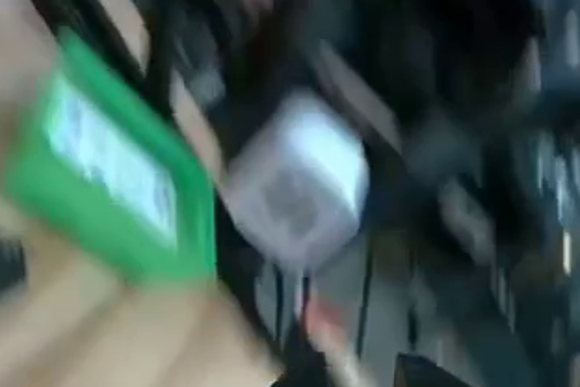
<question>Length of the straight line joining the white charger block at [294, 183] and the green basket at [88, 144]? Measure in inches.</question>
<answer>10.5 in</answer>
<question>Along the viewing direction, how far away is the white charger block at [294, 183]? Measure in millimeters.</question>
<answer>174 mm</answer>
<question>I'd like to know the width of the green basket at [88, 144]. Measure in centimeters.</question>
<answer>14.9 cm</answer>
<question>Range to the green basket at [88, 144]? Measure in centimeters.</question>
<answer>39.3 cm</answer>
